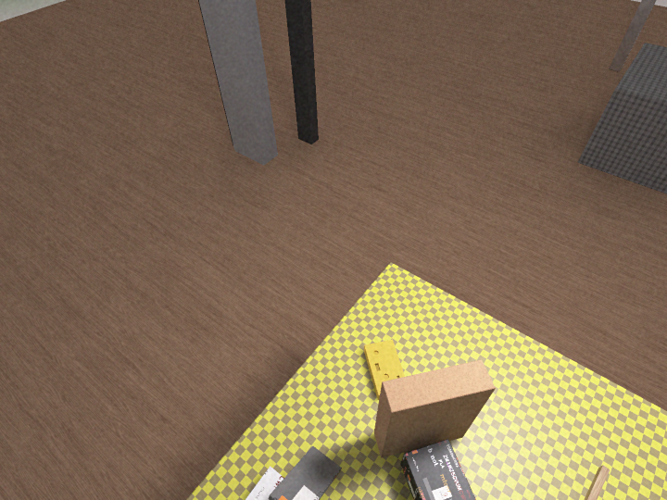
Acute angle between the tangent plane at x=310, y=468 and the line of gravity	64 degrees
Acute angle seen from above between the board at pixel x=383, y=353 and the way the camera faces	10 degrees
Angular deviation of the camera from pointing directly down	41 degrees
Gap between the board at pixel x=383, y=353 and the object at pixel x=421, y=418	4cm
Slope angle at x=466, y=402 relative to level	90 degrees
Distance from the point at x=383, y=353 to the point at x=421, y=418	19cm
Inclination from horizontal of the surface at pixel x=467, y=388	1 degree
